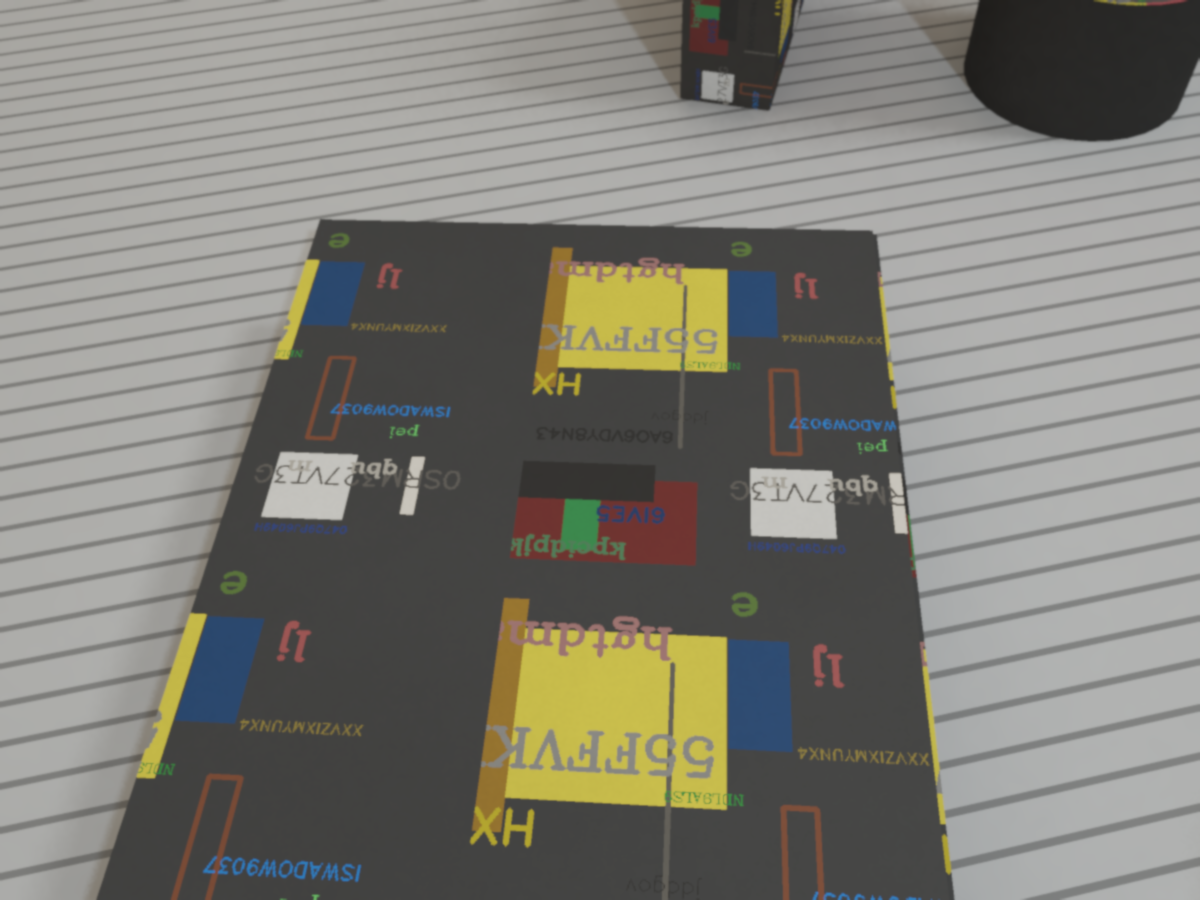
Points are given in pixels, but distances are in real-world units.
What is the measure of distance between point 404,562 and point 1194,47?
0.243 m

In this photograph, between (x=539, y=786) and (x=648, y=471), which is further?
(x=648, y=471)

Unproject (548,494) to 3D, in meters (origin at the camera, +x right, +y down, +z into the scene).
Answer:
(-0.009, 0.008, 0.206)

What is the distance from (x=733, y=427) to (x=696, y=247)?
0.162 feet

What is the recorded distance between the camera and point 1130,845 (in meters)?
0.195

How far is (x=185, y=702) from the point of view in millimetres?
183

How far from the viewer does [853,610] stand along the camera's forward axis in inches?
7.46

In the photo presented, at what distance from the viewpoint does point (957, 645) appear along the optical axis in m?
0.219

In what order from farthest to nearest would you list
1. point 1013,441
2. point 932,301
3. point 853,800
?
1. point 932,301
2. point 1013,441
3. point 853,800

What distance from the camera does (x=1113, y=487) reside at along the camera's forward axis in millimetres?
241

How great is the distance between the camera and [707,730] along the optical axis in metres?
0.177

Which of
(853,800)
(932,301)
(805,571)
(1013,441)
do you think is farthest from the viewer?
(932,301)

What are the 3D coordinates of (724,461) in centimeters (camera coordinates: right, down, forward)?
(2.3, 0.2, 20.9)

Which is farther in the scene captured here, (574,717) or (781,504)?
(781,504)

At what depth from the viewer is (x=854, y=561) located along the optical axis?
19.5 cm

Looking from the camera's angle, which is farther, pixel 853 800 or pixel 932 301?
pixel 932 301

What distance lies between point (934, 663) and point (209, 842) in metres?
0.130

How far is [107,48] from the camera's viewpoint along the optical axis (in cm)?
35.5

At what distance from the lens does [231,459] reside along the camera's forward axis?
253 millimetres

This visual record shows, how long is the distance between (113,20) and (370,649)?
269 mm

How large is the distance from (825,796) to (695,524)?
2.03 inches

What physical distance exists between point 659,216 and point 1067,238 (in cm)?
10.2

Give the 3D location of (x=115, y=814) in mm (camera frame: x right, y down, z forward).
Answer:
(-85, 64, 204)
